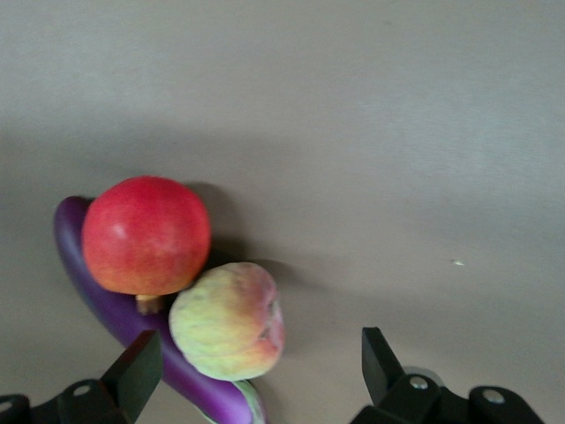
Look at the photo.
Operator: Say whether the yellowish-green fruit seen at (228, 320) is less than 0.02m from the pincer tips. Write 1 for yes and 0 for no.
Robot: 0
